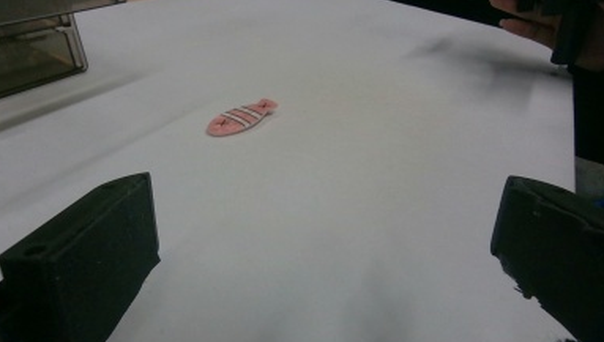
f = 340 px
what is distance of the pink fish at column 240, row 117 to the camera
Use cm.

About 25 centimetres

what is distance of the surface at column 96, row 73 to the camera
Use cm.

About 28 centimetres

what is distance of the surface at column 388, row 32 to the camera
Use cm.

About 46 centimetres

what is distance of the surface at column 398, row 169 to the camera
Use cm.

About 23 centimetres

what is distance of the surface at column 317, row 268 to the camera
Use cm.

About 16 centimetres

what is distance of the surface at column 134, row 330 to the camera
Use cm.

About 13 centimetres

